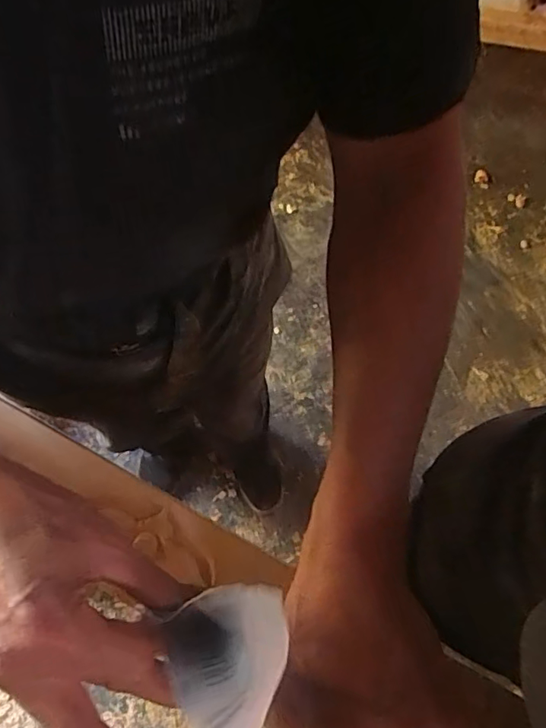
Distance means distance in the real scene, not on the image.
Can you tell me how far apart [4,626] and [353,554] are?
16.7 centimetres

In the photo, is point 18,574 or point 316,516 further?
point 316,516

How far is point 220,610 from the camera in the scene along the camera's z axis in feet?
0.801

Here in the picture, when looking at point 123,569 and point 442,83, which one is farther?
point 442,83

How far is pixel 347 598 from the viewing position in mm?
249

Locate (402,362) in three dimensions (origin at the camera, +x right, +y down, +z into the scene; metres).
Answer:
(0.077, 0.000, 0.318)

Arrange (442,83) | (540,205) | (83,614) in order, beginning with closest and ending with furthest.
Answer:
(83,614)
(442,83)
(540,205)

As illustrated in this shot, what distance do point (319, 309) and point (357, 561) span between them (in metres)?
1.382

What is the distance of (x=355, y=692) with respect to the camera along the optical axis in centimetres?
22.1

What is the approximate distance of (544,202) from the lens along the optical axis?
1.954m

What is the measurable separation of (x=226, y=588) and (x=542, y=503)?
0.743 feet

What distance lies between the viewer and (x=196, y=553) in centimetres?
31.1

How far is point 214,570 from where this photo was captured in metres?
0.302

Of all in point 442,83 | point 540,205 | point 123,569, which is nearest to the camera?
point 123,569

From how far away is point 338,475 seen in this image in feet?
0.928

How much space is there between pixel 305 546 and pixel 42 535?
5.22 inches

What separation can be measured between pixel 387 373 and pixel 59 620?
8.41 inches

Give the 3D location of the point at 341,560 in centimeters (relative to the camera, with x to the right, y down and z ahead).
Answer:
(3.5, 10.0, 26.1)

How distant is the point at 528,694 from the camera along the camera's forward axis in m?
0.200

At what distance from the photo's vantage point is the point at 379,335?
31.8 cm

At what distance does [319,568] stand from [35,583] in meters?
0.137

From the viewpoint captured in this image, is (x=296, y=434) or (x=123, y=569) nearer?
(x=123, y=569)

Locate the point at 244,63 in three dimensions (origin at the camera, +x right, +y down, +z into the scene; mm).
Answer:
(-18, -189, 352)
